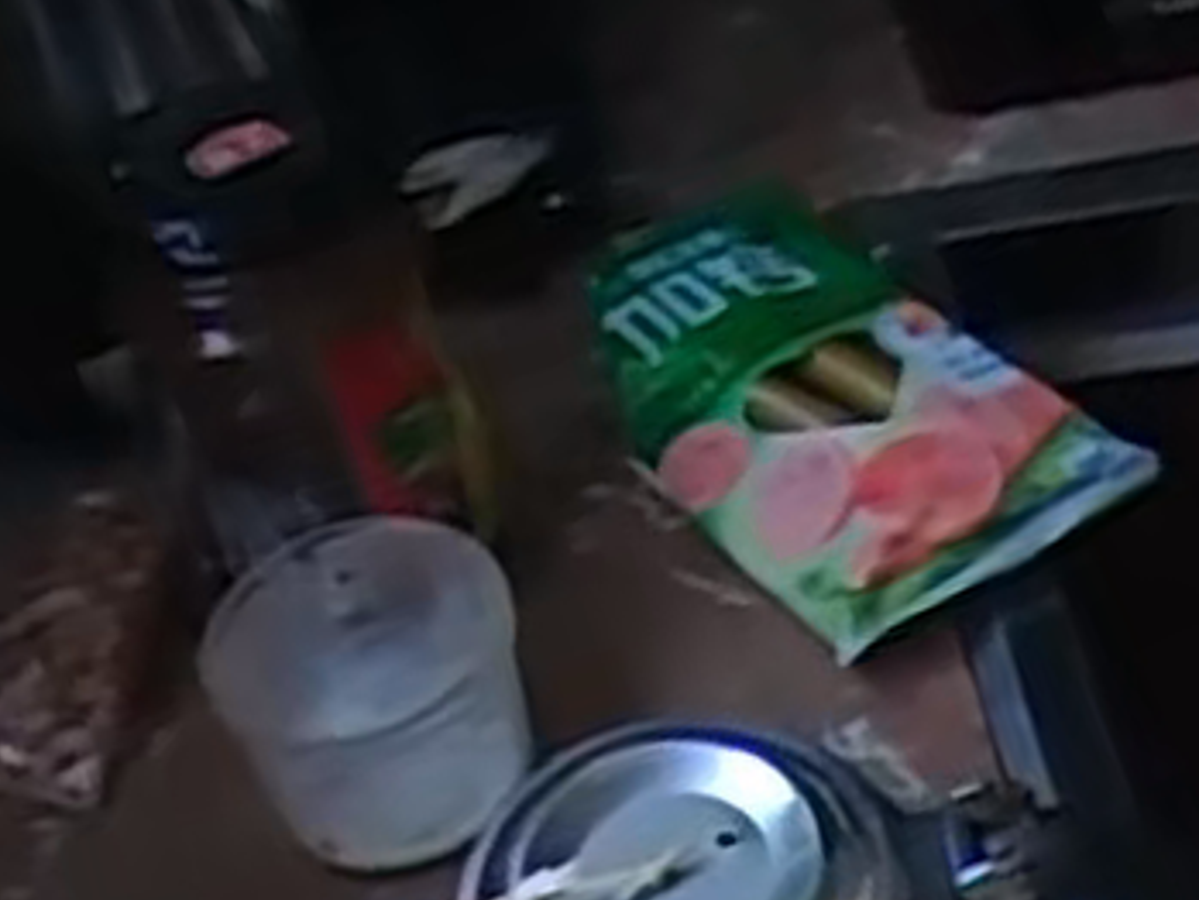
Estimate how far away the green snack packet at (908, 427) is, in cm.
72.7
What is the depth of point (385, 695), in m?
0.593
